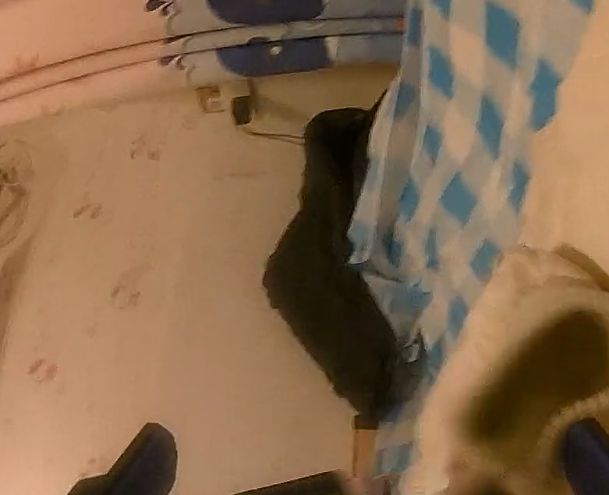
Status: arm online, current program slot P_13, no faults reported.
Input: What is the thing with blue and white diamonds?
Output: A checked cloth
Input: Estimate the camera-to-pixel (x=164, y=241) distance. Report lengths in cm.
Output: 134.5 cm.
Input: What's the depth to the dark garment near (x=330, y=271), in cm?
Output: 94.7 cm.
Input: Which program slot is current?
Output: The current program slot is P_13.
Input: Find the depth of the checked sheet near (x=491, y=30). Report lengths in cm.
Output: 38.2 cm.
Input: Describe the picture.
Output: A dark piece of clothing lies against a blue and white checked cloth, beside a pale surface with faint reddish marks, with gripper tips at the bottom edge.
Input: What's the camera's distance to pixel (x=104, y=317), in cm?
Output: 126.9 cm.
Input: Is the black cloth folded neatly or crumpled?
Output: Crumpled
